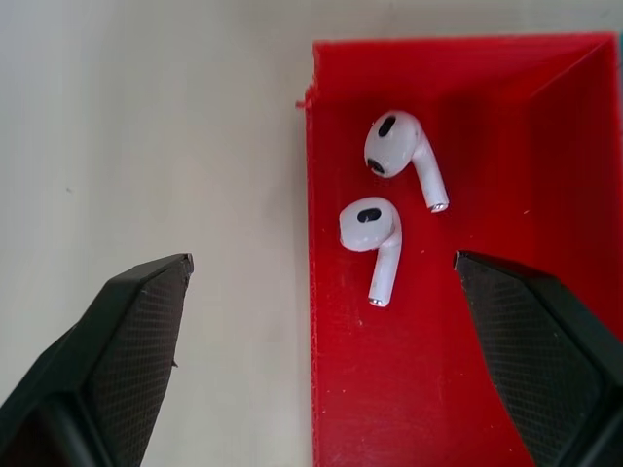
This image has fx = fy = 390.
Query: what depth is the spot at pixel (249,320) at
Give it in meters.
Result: 0.147 m.
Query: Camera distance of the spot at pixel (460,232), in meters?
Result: 0.143 m.
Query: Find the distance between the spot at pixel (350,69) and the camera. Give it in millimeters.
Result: 120 mm.
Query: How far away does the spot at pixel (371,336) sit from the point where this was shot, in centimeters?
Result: 14.4 cm.
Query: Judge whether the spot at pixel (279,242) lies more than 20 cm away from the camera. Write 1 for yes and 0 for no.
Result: 0
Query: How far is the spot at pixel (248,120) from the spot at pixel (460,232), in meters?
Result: 0.090 m.
